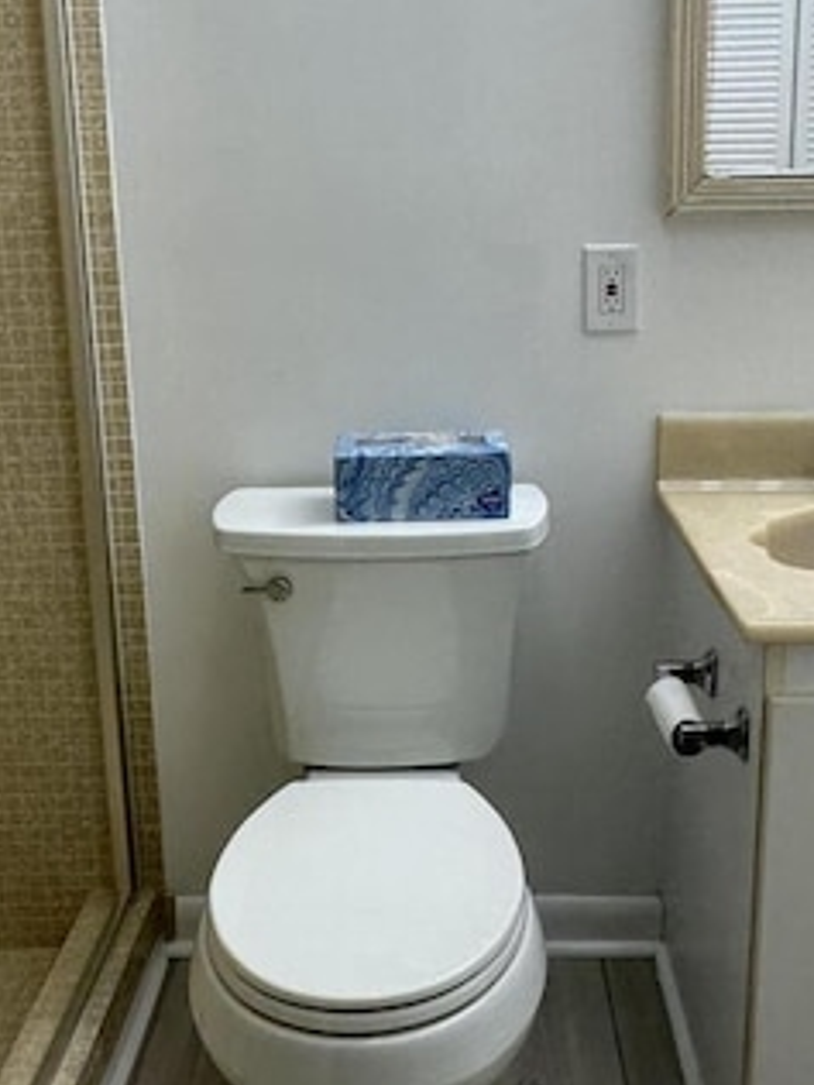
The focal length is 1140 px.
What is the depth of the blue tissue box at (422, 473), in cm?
146.0
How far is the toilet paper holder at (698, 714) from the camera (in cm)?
125.7
